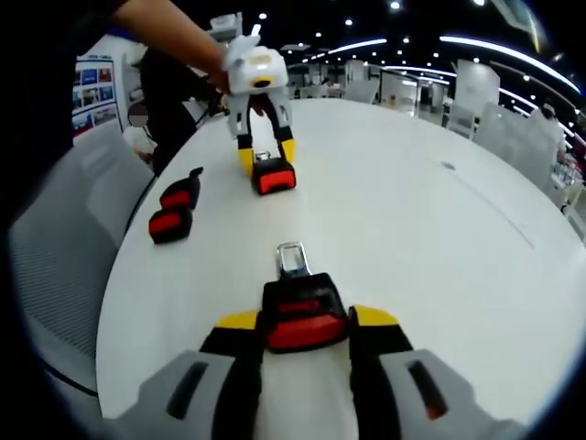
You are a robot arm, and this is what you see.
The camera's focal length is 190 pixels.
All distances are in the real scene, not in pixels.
Pixel x=387, y=70 and pixel x=300, y=361 are 261.3 inches apart.
Pixel x=260, y=151 and pixel x=341, y=60 are 247.4 inches apart.
Pixel x=443, y=295 and pixel x=328, y=104 are 46.3 inches apart.
